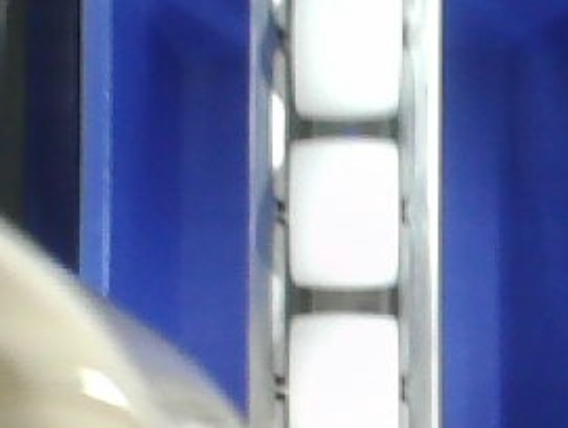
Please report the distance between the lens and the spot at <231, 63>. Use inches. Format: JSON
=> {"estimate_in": 26.0}
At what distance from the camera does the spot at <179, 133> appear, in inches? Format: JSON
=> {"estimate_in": 26.1}
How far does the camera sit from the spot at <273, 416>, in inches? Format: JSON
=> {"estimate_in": 8.1}
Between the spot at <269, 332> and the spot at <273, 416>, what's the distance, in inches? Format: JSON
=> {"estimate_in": 0.7}
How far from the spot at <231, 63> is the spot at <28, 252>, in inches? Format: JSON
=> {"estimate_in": 21.8}
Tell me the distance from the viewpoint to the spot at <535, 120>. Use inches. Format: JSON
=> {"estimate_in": 28.5}
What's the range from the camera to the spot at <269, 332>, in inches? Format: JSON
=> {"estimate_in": 8.3}
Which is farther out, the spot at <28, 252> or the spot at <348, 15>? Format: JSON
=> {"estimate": "spot at <348, 15>"}
